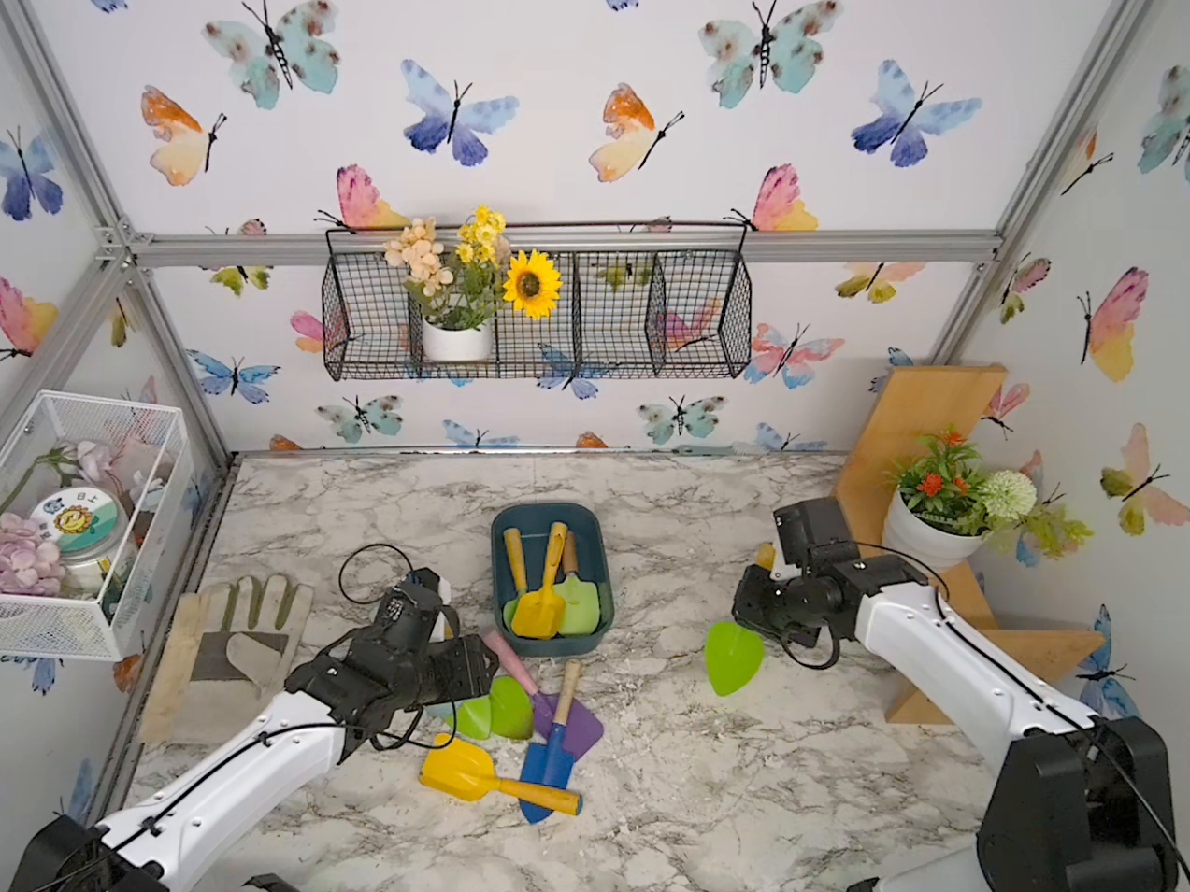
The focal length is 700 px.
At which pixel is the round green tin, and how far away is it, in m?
(82, 522), 0.668 m
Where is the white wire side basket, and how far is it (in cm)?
(66, 540), 65.5 cm
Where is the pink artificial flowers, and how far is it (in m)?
(33, 568), 0.612 m
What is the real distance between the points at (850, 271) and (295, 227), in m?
0.78
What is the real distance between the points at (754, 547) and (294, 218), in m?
0.82
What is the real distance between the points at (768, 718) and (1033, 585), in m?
0.39
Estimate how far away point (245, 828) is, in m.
0.50
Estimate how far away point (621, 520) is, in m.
1.15
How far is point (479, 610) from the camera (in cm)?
103.4
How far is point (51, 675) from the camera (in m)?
0.85
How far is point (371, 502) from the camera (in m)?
1.17
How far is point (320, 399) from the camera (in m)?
1.19
